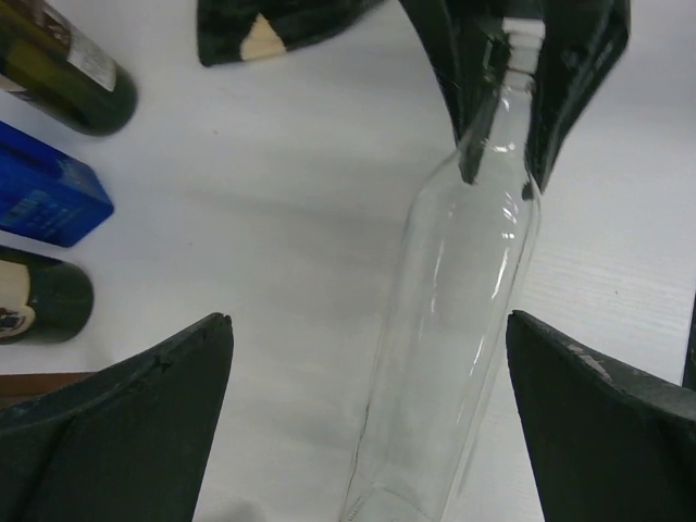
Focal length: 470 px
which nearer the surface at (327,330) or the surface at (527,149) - The surface at (527,149).
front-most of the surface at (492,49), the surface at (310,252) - The surface at (492,49).
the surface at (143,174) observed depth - 43.2 centimeters.
